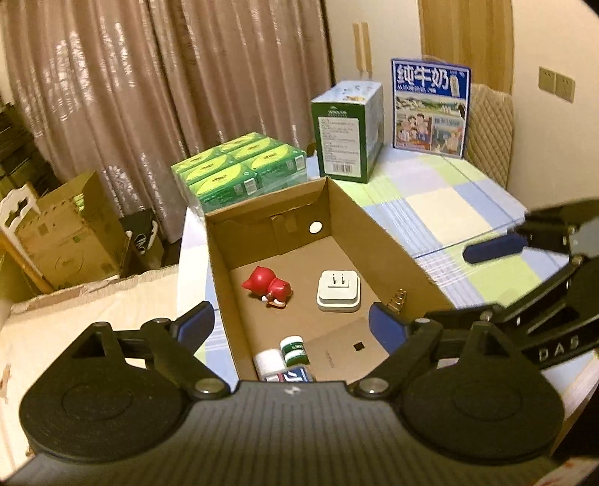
To fit around the red figurine, the fingers should spread 41 mm.
The object referred to as the red figurine is roughly 67 mm long.
Comparing the cardboard box at pixel 348,115 and the plug adapter, the more distant object is the cardboard box.
